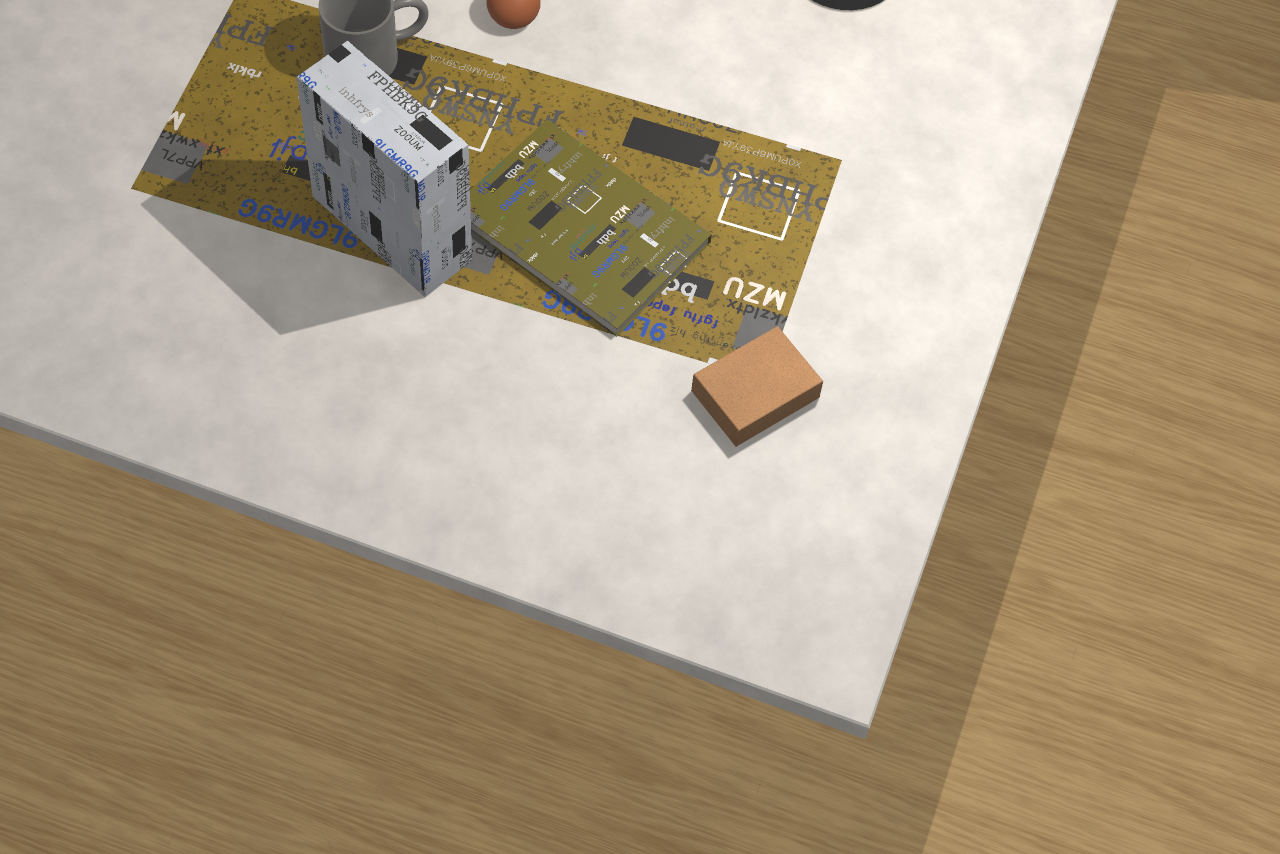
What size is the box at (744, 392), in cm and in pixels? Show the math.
Physical span ~ 10.5 cm
Edges: (709, 413), (803, 358)
Apparent span = sqrt((803 - 709)**2 + (413 - 358)**2) = 109 px
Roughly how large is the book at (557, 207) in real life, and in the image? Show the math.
Physical span ~ 21.6 cm
Edges: (498, 164), (665, 286)
Apparent span = sqrt((665 - 498)**2 + (286 - 164)**2) = 207 px
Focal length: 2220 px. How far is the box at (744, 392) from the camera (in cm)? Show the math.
Depth = focal length * physical span / apparent span = 2220 * 10.5 / 109 = 213.9 cm
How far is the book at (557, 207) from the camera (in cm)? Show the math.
Depth = focal length * physical span / apparent span = 2220 * 21.6 / 207 = 231.7 cm
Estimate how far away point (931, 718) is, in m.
2.81
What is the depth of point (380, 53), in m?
2.25
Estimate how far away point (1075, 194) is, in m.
3.23
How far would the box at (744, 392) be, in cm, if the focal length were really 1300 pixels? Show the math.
Depth = focal length * physical span / apparent span = 1300 * 10.5 / 109 = 125.2 cm
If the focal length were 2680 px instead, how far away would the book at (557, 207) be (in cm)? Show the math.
Depth = focal length * physical span / apparent span = 2680 * 21.6 / 207 = 279.7 cm
